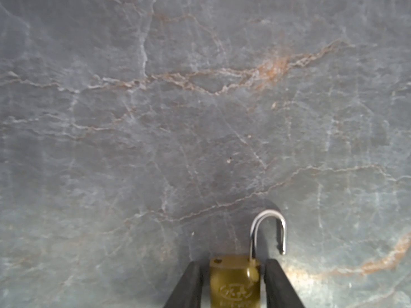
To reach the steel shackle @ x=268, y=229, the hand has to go right.
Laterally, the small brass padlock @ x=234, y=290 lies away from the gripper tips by 0.3 cm to the right.
